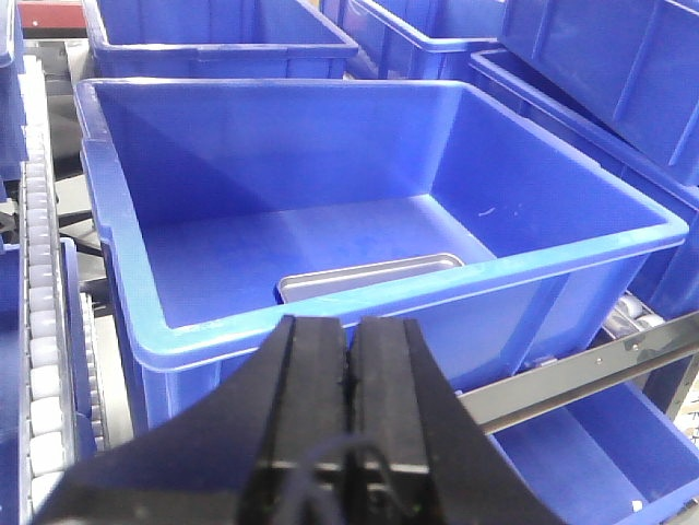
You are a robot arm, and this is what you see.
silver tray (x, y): column 370, row 275
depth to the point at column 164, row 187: 583mm
